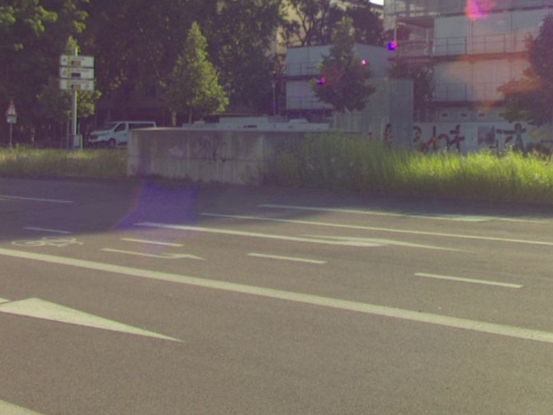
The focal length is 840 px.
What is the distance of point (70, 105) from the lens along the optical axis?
149 feet

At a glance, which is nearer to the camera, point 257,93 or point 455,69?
point 455,69

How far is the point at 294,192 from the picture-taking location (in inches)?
617

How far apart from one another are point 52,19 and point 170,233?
52.9m

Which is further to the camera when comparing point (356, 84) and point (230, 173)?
point (356, 84)

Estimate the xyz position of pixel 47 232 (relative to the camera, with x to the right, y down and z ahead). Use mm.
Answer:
(-3086, 317, 11292)

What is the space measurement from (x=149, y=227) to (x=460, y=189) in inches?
209

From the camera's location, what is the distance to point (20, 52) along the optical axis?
2756 inches

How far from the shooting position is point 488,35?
171 feet

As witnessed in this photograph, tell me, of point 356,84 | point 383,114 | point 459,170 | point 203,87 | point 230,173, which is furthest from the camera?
point 383,114

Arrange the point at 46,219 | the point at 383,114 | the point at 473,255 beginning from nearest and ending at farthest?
the point at 473,255 < the point at 46,219 < the point at 383,114

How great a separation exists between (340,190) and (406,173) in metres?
1.30

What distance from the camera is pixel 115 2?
68266mm

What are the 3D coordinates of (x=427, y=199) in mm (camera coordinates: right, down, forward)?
(2451, -149, 14053)

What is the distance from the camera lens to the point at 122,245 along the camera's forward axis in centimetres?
1017

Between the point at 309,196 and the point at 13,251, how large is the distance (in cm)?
689

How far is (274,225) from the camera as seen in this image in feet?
38.0

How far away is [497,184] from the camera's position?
13.6m

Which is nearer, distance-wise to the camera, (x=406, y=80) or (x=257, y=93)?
(x=406, y=80)

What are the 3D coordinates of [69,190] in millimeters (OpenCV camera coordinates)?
(-4355, -332, 17559)

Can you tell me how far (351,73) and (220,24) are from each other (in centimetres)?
4559

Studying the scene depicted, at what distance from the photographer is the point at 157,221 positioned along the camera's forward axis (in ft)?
40.3

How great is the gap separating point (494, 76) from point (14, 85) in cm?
3481
